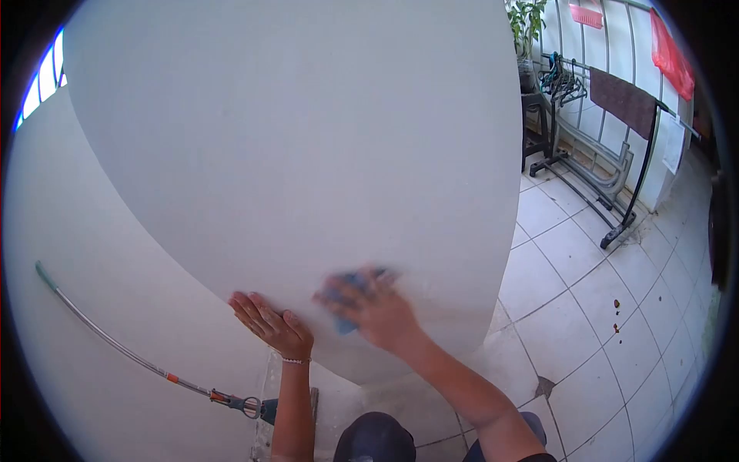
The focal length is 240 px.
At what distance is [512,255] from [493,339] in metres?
0.41

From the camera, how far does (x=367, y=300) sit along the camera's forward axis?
312 millimetres

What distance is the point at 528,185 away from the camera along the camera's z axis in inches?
45.02

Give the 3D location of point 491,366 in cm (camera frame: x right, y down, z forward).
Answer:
(42.9, 46.5, 62.7)

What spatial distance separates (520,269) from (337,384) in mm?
910

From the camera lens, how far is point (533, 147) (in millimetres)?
1135

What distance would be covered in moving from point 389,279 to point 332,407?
0.84 metres

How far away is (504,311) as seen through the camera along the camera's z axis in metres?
0.75

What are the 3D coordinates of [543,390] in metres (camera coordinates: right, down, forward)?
(0.581, 0.526, 0.472)

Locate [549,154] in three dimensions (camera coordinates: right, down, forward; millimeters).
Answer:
(1265, -524, 1211)

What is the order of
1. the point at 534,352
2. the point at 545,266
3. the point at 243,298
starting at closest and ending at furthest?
the point at 243,298
the point at 534,352
the point at 545,266

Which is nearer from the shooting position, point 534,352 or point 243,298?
point 243,298

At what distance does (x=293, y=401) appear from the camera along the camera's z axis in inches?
12.87

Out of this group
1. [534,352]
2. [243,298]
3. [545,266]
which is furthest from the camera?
[545,266]

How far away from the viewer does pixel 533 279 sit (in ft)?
2.57

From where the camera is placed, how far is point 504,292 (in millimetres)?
795

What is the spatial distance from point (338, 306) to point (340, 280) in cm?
4.2

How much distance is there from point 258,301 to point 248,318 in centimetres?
4.9

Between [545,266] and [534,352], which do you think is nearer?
[534,352]

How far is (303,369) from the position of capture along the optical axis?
35.4 cm

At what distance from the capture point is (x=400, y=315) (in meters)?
0.32

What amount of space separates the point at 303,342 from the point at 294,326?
0.04 m
